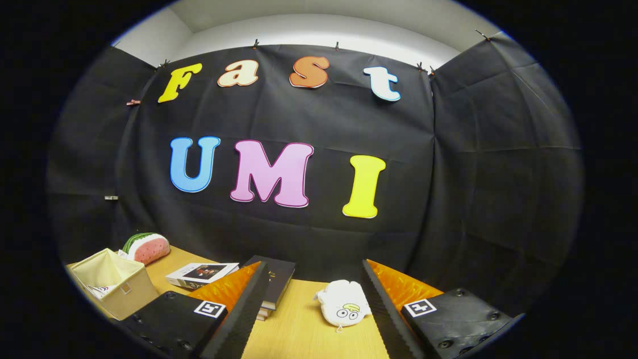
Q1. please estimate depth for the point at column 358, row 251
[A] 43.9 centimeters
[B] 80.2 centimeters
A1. [B] 80.2 centimeters

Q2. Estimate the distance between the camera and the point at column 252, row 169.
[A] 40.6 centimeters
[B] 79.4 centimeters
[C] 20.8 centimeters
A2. [B] 79.4 centimeters

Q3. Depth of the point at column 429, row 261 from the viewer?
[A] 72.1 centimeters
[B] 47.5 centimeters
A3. [A] 72.1 centimeters

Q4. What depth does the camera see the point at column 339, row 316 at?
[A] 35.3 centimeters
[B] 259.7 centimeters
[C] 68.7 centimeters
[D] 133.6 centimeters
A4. [A] 35.3 centimeters

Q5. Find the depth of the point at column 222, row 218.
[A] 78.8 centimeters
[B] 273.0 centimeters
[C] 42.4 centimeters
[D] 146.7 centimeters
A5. [A] 78.8 centimeters

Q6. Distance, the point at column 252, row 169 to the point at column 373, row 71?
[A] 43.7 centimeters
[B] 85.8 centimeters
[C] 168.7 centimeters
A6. [B] 85.8 centimeters

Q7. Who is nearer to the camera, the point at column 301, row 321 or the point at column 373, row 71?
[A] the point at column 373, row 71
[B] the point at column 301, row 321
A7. [B] the point at column 301, row 321

